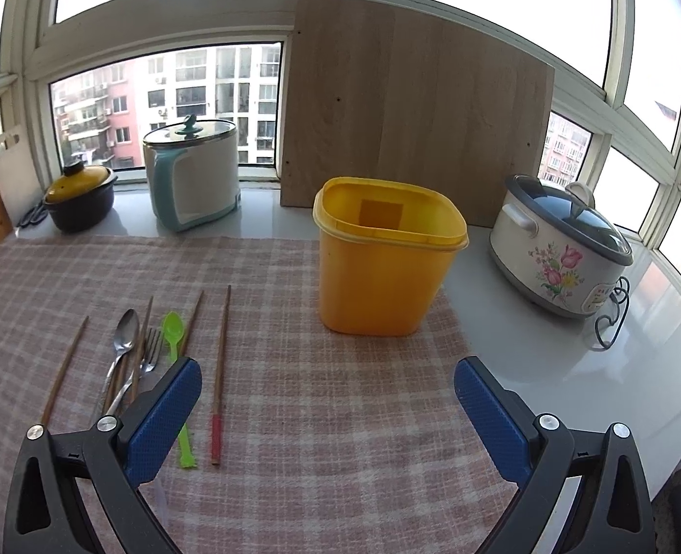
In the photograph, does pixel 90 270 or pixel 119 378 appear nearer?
pixel 119 378

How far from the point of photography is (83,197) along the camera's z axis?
0.378m

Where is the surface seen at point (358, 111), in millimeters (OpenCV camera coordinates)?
(34, -288, 468)

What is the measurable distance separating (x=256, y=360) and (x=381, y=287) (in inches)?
5.70

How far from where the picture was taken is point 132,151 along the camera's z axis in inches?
21.97

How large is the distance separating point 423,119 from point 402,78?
0.281 feet

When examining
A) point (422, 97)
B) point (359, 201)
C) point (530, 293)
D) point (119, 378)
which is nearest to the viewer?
point (119, 378)

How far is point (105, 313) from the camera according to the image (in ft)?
0.959

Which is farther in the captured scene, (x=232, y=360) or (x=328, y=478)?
(x=232, y=360)

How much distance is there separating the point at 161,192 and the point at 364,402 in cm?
37.7

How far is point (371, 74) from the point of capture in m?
0.433

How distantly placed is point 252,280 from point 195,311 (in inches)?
3.45

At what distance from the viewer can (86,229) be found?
0.419 m

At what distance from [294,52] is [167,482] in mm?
601

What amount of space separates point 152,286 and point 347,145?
0.393 m

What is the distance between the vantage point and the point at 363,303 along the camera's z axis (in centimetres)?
29.5

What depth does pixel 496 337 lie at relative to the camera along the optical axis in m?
0.356

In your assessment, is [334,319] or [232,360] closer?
[232,360]

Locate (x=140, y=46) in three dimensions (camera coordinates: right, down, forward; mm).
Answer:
(-399, -465, 366)

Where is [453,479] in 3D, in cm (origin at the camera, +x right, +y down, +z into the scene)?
(10.3, 18.0, 21.0)

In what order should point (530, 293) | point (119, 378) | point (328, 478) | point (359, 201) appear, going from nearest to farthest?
point (328, 478) < point (119, 378) < point (359, 201) < point (530, 293)

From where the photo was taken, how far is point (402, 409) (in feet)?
0.880

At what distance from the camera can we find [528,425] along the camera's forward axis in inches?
2.54
